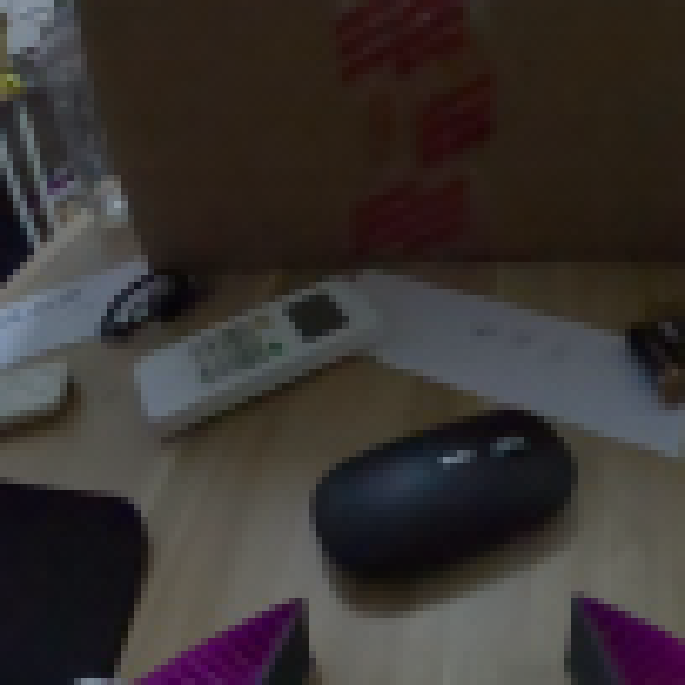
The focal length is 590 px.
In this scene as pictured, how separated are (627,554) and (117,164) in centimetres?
36.3

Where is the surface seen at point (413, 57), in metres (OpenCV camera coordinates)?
(0.033, -0.153, 0.286)

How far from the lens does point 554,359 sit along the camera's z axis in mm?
292

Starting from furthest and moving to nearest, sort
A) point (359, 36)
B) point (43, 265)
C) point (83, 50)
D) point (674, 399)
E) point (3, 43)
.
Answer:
point (3, 43)
point (43, 265)
point (83, 50)
point (359, 36)
point (674, 399)

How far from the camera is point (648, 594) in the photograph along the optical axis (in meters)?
0.183

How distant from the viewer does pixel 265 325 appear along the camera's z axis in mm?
319

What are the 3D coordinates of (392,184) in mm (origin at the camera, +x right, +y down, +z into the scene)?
(28, -94, 340)

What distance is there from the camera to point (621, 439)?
243mm

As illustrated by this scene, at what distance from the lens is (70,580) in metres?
0.219

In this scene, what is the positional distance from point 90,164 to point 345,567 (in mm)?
417

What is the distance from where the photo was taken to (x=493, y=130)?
30.7 centimetres

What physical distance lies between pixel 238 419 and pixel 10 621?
0.503ft

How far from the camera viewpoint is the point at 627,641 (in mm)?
114

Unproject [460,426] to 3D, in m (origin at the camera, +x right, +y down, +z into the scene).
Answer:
(0.047, 0.033, 0.231)

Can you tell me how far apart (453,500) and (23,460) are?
238 mm

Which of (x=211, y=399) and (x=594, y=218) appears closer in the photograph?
(x=211, y=399)

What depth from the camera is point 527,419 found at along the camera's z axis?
0.226m

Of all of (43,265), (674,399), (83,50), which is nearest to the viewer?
(674,399)

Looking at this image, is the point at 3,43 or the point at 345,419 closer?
the point at 345,419

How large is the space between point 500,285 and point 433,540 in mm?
195

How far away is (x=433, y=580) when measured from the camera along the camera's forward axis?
8.15 inches

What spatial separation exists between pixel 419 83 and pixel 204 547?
0.833 feet

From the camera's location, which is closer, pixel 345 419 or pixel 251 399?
pixel 345 419
